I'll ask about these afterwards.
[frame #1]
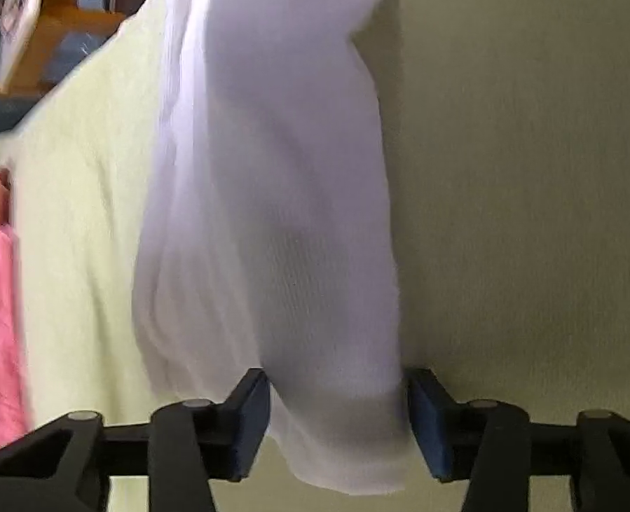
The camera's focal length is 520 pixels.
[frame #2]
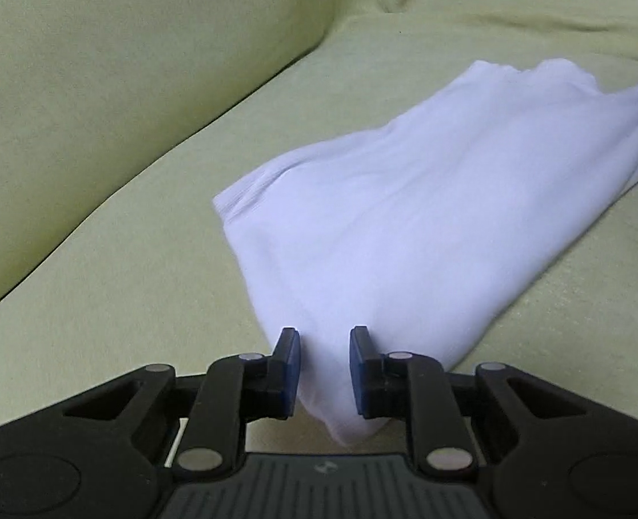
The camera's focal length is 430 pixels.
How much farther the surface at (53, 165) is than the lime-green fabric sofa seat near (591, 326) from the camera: 0.26 metres.
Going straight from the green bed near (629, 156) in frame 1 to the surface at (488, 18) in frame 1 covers 0.06 metres.
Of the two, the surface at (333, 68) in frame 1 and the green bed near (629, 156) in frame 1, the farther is the surface at (333, 68) in frame 1.
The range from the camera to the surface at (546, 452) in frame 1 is 0.09 metres.
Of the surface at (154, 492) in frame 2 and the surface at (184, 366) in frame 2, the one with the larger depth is the surface at (184, 366) in frame 2.
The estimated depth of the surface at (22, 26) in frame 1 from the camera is 0.76 metres.
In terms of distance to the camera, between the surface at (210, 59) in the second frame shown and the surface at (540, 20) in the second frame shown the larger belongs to the surface at (210, 59) in the second frame shown.
